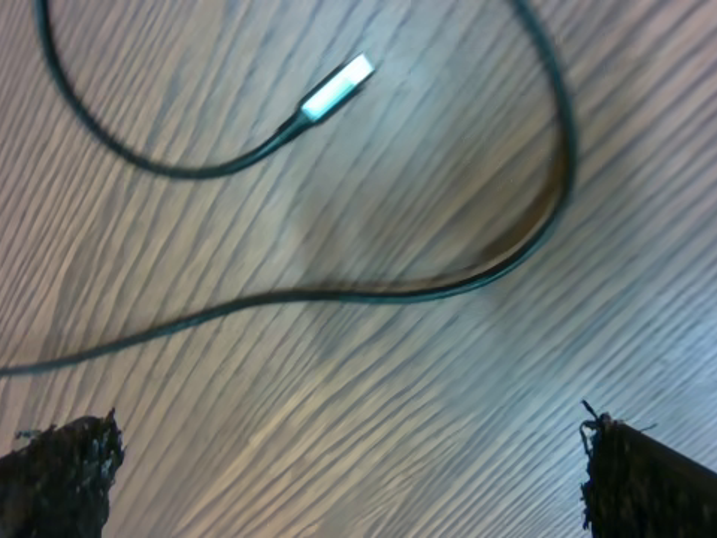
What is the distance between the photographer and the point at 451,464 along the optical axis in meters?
0.219

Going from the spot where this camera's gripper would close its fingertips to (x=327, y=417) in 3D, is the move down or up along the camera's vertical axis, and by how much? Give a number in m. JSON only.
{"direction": "down", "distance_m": 0.034}

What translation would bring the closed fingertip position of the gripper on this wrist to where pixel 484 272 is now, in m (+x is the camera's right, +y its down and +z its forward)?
(0.050, -0.033, 0.098)

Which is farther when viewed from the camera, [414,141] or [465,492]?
[465,492]

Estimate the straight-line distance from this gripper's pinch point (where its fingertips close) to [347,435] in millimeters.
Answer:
137

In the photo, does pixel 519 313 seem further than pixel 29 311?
No

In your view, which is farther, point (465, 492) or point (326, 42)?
point (465, 492)

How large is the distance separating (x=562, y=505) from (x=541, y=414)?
0.047 m

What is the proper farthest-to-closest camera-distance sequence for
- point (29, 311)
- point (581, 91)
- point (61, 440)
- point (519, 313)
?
point (29, 311) > point (519, 313) > point (581, 91) > point (61, 440)

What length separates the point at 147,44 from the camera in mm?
193

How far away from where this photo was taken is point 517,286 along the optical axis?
0.630 feet

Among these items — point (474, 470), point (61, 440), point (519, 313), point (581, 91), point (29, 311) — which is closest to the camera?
point (61, 440)

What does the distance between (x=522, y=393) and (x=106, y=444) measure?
0.536 feet

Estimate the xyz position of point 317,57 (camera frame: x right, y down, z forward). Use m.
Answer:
(-0.015, -0.080, 0.182)

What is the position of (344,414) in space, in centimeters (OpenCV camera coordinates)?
(-0.6, 6.7, 22.3)

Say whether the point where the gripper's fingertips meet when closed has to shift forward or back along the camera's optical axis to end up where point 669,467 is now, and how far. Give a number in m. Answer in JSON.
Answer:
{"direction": "back", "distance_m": 0.021}

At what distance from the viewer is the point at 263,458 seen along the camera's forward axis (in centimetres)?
23.8

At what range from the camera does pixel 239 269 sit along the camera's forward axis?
21.3 cm

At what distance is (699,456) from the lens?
0.197 meters

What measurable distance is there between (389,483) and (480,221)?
130 mm

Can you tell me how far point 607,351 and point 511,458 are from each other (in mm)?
63

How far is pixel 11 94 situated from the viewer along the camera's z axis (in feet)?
0.690

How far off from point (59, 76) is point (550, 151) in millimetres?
203

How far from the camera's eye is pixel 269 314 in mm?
216

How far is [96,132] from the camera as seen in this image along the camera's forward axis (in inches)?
8.17

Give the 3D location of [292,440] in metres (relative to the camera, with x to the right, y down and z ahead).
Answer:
(-0.032, 0.082, 0.232)

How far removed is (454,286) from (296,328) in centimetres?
7.2
